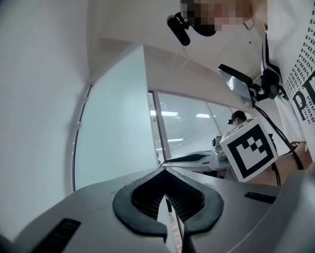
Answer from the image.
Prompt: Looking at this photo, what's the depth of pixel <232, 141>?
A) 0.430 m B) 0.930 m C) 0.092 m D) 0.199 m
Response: C

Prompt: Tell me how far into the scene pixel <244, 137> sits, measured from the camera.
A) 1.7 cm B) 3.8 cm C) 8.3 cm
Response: C

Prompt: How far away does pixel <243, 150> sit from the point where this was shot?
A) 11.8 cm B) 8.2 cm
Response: B

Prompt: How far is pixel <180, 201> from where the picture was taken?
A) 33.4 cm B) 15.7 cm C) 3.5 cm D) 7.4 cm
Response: D

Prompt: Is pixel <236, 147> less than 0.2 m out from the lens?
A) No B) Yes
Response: B

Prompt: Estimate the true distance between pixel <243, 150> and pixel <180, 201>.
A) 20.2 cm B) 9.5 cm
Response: B

